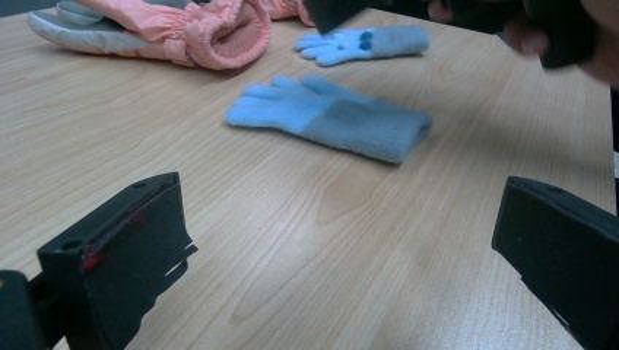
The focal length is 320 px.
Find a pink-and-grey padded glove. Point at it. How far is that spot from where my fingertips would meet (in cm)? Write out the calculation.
Where the fingertips would meet: at (336, 196), depth ≈ 11.4 cm
Pink-and-grey padded glove: at (213, 35), depth ≈ 24.6 cm
Ahead = object depth - fingertip depth = 24.6 - 11.4 = 13.2 cm
Right of the fingertips ≈ -8.4 cm
Down from the fingertips ≈ -11.7 cm
Straight-line distance = sqrt(ahead^2 + right^2 + down^2) = sqrt(13.2^2 + (-8.4)^2 + (-11.7)^2) = 19.5 cm
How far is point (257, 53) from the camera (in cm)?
29.4
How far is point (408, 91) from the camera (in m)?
0.27
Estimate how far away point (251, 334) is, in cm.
11.8
